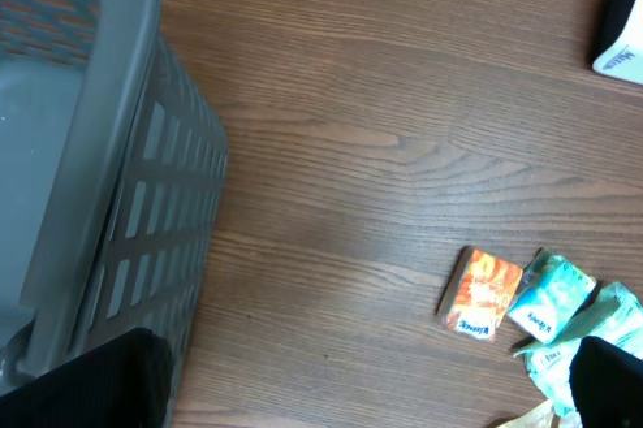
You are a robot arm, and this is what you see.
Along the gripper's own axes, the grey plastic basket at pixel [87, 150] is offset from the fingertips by 3.0 in to the left, 1.4 in up and 1.6 in forward.
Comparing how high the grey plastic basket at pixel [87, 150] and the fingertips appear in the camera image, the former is higher.
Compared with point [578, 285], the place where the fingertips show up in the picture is lower.
